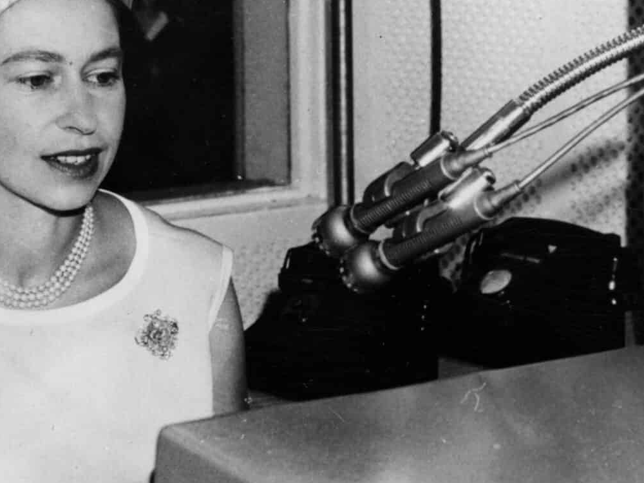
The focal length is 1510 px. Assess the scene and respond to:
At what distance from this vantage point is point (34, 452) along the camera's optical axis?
1835 mm

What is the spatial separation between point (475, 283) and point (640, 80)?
157 cm

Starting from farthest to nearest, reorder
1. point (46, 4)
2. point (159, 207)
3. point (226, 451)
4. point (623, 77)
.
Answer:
point (159, 207) → point (623, 77) → point (46, 4) → point (226, 451)

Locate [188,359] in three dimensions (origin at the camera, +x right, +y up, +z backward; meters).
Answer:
(-0.17, -0.15, -1.94)

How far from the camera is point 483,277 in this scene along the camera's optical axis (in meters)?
2.41

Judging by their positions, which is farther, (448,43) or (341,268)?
(448,43)

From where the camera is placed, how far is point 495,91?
2721mm

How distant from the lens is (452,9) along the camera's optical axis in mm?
2764

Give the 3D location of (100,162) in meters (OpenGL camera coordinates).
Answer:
(-0.27, 0.10, -1.87)

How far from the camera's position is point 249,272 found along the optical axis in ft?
9.55

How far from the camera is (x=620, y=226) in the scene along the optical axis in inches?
99.3

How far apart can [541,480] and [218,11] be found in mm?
2390

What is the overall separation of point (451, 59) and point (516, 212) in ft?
1.02

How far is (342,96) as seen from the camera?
118 inches

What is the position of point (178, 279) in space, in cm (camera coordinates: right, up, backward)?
(-19, -5, -196)

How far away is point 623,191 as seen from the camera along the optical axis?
251 cm

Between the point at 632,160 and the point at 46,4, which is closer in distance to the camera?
the point at 46,4

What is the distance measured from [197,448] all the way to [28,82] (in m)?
1.08

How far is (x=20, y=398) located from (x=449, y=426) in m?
1.10

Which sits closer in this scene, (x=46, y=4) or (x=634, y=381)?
(x=634, y=381)

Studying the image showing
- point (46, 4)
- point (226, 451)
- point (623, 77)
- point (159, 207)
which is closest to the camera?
point (226, 451)

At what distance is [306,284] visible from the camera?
8.26ft

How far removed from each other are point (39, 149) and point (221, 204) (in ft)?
3.50
